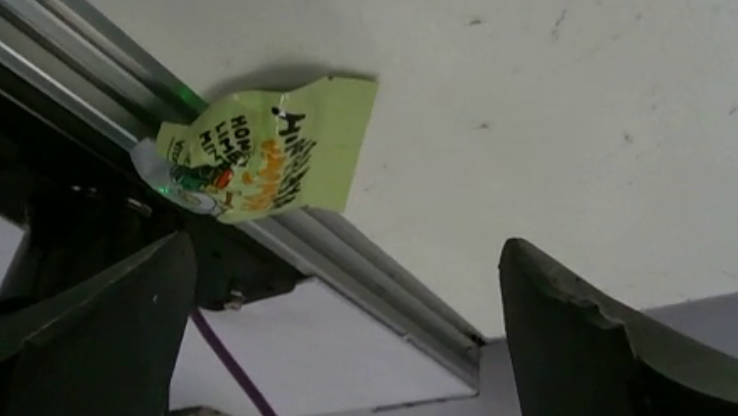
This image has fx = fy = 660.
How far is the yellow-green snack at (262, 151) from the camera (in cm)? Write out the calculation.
True size ≈ 7.6 cm
Opposite edges: (169, 162), (362, 141)
Size in the image = √((362 − 169)² + (162 − 141)²) = 194 px
Distance = focal length × true size ÷ size in the image = 660 × 7.6 ÷ 194 = 25.9 cm
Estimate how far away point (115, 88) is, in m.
0.26
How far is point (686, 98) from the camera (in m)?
0.23
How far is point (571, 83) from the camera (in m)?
0.23
